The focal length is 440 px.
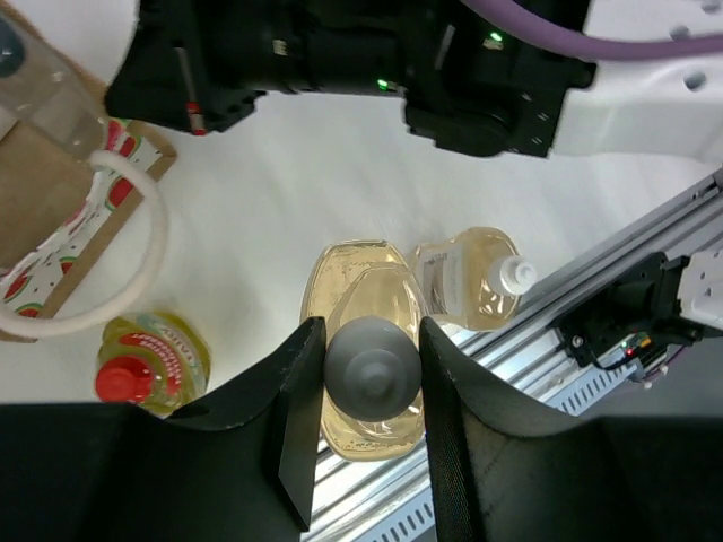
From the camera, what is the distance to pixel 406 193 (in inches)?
19.97

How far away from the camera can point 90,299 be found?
0.415 meters

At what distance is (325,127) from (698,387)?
61.9 cm

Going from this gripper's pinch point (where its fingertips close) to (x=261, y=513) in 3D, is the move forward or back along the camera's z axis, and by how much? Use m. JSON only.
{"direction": "back", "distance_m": 0.083}

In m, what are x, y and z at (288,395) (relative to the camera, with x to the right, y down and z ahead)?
(-0.015, 0.023, 0.083)

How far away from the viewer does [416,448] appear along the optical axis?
1.597ft

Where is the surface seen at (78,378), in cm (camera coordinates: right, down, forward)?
(-26.9, 10.0, 40.7)

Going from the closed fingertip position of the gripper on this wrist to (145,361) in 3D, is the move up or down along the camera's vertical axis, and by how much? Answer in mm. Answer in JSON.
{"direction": "down", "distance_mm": 34}

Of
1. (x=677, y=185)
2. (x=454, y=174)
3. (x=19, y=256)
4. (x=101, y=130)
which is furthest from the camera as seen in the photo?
(x=677, y=185)

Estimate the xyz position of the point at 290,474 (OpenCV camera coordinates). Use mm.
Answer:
(-14, 36, 78)

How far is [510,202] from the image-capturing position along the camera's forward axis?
54.3 centimetres

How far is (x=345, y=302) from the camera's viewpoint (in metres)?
0.151

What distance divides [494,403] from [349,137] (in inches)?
17.78

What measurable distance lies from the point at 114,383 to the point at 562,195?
53.1cm

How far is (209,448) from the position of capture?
45 millimetres

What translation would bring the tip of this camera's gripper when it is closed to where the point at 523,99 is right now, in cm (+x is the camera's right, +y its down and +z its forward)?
(6.9, -9.7, 4.8)

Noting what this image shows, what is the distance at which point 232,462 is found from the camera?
0.049 meters

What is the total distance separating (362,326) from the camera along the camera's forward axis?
0.128 metres

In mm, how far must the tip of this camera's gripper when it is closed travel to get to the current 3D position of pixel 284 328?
326

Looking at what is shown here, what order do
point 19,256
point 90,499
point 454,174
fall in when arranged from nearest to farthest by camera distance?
point 90,499
point 19,256
point 454,174

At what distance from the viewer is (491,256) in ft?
1.151

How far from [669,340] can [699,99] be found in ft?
1.241

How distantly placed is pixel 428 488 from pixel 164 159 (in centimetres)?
44.4

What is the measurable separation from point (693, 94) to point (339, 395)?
0.184 meters

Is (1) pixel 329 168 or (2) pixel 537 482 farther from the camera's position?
(1) pixel 329 168

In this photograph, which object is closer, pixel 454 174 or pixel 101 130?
pixel 101 130

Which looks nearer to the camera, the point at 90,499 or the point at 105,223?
the point at 90,499
